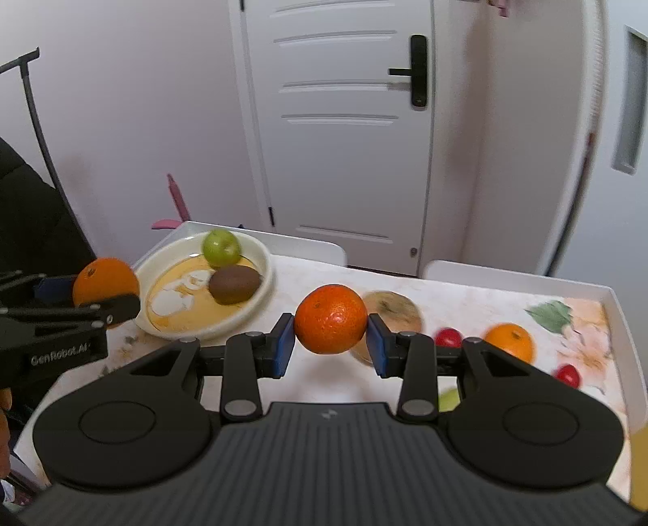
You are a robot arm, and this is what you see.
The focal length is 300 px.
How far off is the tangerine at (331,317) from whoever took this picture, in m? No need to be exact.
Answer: about 0.13 meters
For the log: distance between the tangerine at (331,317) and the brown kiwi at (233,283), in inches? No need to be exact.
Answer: about 9 inches
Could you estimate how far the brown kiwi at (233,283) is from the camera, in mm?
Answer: about 332 millimeters
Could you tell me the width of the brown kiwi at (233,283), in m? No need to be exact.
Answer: about 0.04 meters
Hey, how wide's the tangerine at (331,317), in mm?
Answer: about 33 millimeters
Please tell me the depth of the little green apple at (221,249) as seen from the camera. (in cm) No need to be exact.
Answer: about 38 centimeters
